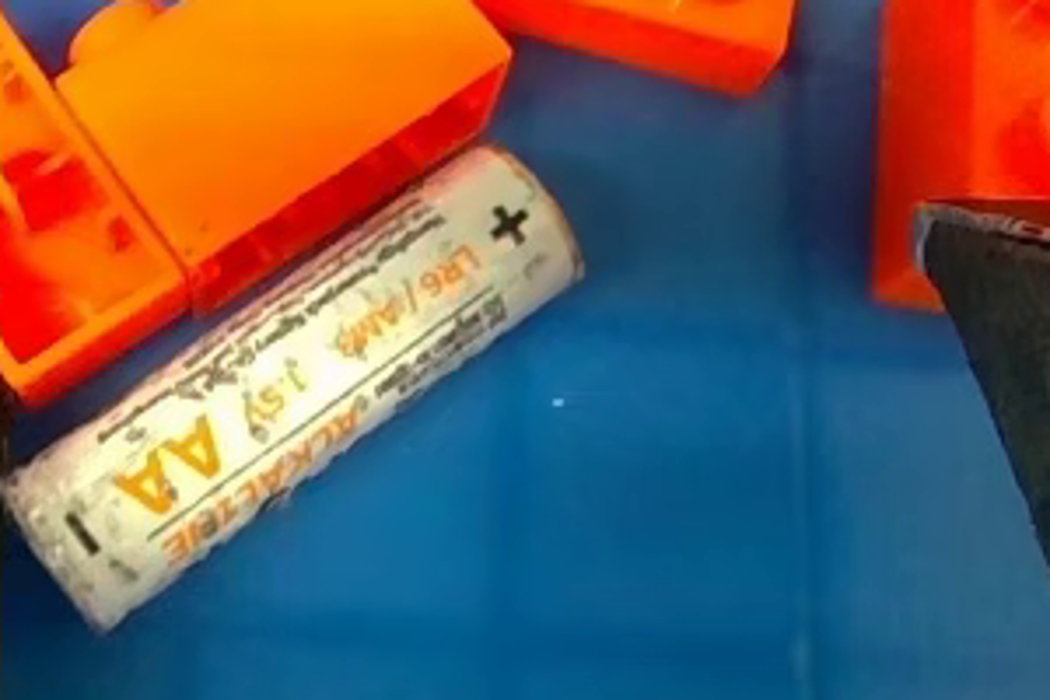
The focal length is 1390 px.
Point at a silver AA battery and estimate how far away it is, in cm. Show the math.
Location: (288, 379)
Opposite edges: (42, 565), (548, 196)
Apparent size = √((548 − 42)² + (565 − 196)²) = 626 px
True size ≈ 5.0 cm
Distance from the camera = focal length × true size / apparent size = 1390 × 5.0 / 626 = 11.1 cm
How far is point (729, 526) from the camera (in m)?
0.12
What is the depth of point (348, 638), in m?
0.11
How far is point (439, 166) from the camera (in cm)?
11.9
